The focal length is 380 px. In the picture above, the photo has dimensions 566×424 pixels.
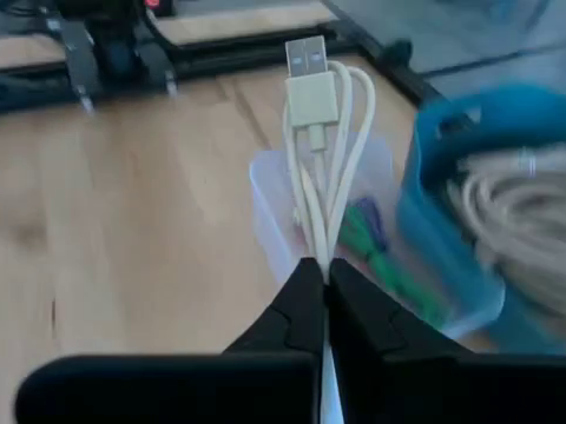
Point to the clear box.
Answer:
[276,203]

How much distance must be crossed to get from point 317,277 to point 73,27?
53.8cm

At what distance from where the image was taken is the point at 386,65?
0.563 m

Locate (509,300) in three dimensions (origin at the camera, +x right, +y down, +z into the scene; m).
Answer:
(0.163, 0.064, 0.269)

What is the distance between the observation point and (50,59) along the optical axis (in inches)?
19.88

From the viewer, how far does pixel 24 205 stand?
1.230ft

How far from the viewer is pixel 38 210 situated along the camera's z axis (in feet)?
1.221

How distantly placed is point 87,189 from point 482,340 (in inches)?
15.62

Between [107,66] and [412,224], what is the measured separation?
1.323 ft

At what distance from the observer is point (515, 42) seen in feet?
9.361

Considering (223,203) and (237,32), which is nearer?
(223,203)

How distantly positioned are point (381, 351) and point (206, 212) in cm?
34.0

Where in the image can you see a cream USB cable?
(321, 153)

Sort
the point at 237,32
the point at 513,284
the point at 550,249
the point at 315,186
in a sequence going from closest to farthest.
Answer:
the point at 315,186
the point at 550,249
the point at 513,284
the point at 237,32

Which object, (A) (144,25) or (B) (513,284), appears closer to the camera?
(B) (513,284)

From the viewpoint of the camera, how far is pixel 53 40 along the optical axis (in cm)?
53.6

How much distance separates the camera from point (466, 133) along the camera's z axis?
14.72 inches

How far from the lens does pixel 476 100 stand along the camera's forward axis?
35.9 centimetres

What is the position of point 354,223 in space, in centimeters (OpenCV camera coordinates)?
(7.1, 1.1, 37.7)
